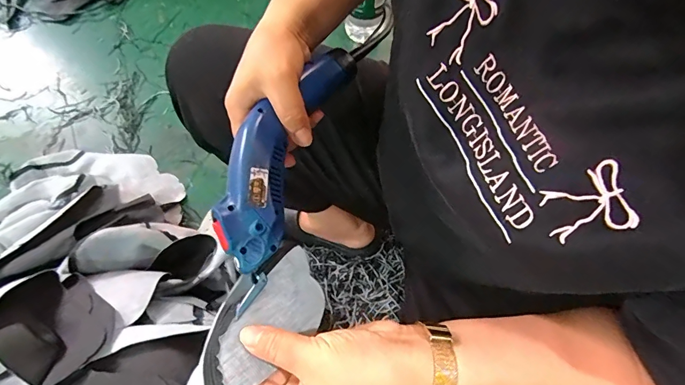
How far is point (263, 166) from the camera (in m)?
0.303
